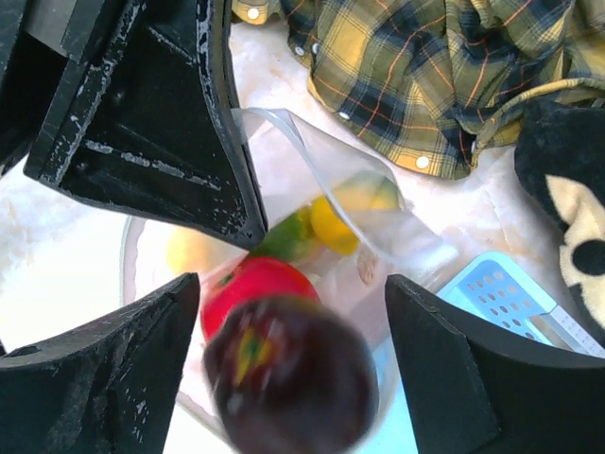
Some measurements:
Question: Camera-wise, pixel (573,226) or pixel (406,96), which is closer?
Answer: pixel (573,226)

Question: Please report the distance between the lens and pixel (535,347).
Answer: ~7.6 centimetres

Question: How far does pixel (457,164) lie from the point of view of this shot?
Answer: ~38.1 centimetres

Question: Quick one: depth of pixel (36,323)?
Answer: ~35.2 centimetres

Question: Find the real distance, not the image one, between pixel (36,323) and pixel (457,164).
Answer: ~44.5 centimetres

